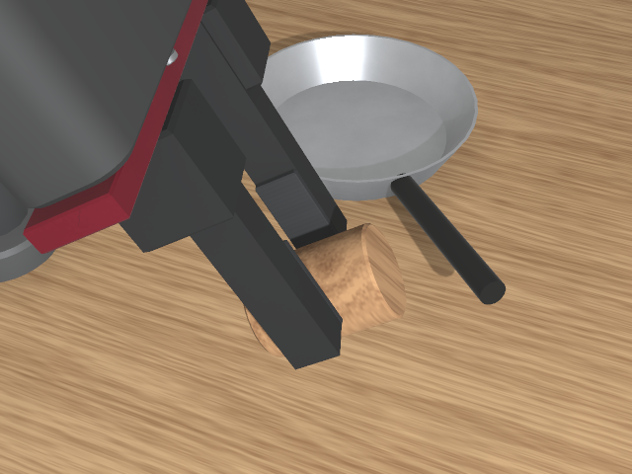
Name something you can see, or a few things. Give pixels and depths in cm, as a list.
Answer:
- pan (381,127): 89.2 cm

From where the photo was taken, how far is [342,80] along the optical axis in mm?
951

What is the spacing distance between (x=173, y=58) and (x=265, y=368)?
0.529 meters

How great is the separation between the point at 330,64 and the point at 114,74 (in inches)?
31.88

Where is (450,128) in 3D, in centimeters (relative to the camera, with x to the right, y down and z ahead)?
(13.6, -10.9, 87.8)

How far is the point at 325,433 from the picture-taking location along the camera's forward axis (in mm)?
647

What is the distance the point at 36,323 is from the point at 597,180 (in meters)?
0.533

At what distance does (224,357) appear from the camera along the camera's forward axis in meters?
0.697

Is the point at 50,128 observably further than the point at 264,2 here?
No

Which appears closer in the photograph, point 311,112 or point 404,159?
point 404,159

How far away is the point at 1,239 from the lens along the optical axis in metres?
0.747

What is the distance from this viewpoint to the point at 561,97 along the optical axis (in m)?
0.928

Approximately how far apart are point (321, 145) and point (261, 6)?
285 millimetres

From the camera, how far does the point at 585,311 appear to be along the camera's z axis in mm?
722

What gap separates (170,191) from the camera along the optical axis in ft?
0.577

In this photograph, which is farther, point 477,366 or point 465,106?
point 465,106

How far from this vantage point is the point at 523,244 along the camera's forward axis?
77.8 cm

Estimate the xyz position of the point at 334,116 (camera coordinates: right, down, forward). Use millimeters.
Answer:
(19, -127, 908)
